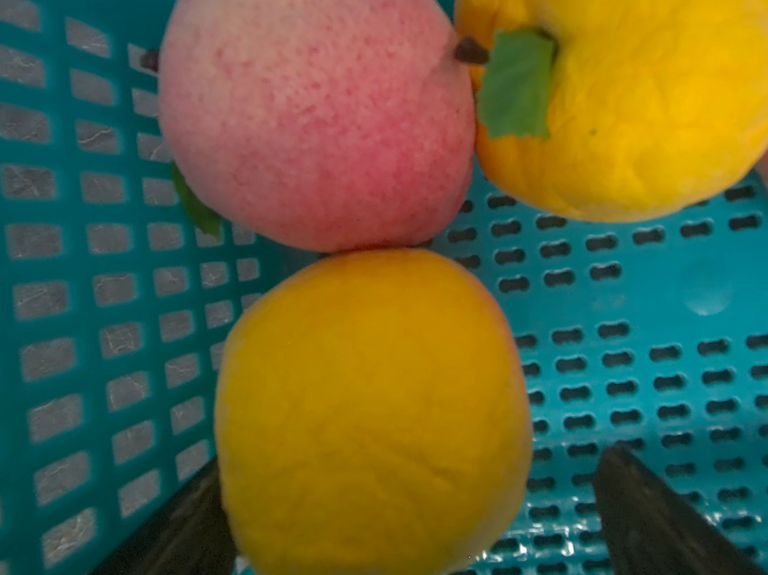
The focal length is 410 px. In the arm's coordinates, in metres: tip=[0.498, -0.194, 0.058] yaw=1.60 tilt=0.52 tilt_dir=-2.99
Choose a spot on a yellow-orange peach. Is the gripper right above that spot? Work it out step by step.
Yellow-orange peach: pixel (370, 421)
Going straight down, the gripper lands at: (420, 465)
Error right in the picture: about -0.007 m
Error up in the picture: about 0.019 m
Picture right, in the arm's axes = (cos(yaw), sin(yaw)) = (cos(1.60), sin(1.60)) = (-0.029, 1.000)
Picture up, in the arm's axes = (-sin(yaw), cos(yaw)) = (-1.000, -0.029)
Move = error right * picture right + error up * picture up = -0.007 * (-0.029, 1.000) + 0.019 * (-1.000, -0.029) = (-0.019, -0.008) m
New position = tip + move = (0.498, -0.194) + (-0.019, -0.008) = (0.479, -0.202) m
Length of the move = sqrt((-0.019)^2 + (-0.008)^2) = 0.021 m
Lined up (within 0.02 m)? 0.021 >= 0.02, so no
